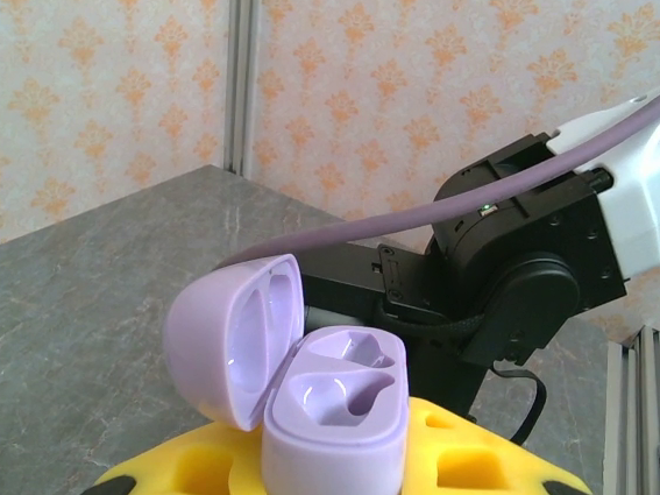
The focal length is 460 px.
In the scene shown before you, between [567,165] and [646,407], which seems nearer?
[567,165]

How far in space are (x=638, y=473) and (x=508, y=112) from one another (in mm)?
448

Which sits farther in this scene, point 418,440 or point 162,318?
point 162,318

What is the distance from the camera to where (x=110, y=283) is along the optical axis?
0.533 metres

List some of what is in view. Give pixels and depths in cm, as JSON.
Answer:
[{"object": "charging case", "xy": [338, 416], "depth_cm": 7.1}]

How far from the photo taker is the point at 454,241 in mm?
204

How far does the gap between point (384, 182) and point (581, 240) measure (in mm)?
590

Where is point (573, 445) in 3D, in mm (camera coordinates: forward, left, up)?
(441, -239, -195)

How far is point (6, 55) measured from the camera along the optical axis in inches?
19.69

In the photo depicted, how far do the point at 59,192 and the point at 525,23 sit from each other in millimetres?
642

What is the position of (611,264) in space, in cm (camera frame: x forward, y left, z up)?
(18.4, -11.4, -0.7)

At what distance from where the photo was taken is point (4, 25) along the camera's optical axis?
489 mm

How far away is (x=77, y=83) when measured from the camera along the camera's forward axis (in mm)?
580

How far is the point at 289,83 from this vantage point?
2.551 ft

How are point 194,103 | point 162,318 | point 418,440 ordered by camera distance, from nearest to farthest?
point 418,440 → point 162,318 → point 194,103

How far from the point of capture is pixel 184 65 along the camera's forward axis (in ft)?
2.341

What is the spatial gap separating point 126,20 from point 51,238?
0.987ft

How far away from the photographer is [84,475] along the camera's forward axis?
344 millimetres
